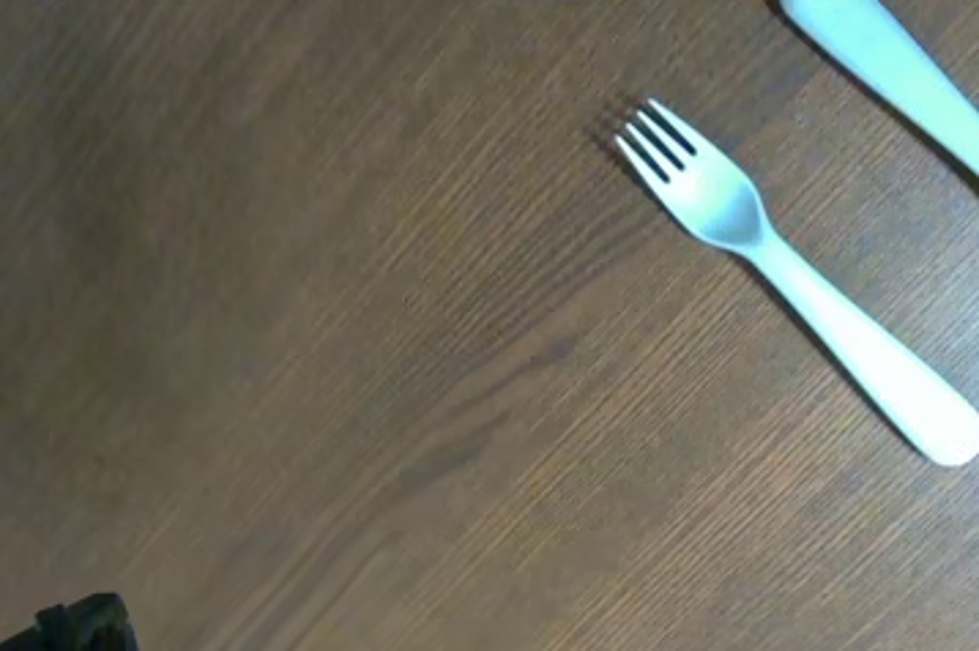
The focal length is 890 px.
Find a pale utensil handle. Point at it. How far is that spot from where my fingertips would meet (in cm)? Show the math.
Where the fingertips would meet: pixel (564, 645), depth ≈ 9.5 cm
Pale utensil handle: pixel (922, 406), depth ≈ 29.5 cm
Ahead = object depth - fingertip depth = 29.5 - 9.5 = 20.0 cm
Right of the fingertips ≈ 11.9 cm
Down from the fingertips ≈ -0.6 cm
Total distance = sqrt(ahead^2 + right^2 + down^2) = sqrt(20.0^2 + 11.9^2 + (-0.6)^2) = 23.3 cm
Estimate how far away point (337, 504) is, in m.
0.325
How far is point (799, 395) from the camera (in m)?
0.305
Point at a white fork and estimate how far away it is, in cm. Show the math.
Position in the image: (693, 176)
Edges: (631, 117), (970, 456)
Span in the image = sqrt((970 - 631)^2 + (456 - 117)^2) = 479 px
Real span ≈ 16.0 cm
Depth = focal length * real span / span in the image = 890 * 16.0 / 479 = 29.7 cm
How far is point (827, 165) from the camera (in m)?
0.292
